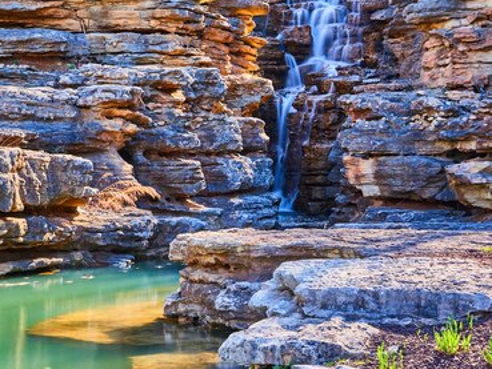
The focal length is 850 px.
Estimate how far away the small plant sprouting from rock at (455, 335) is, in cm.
635.9
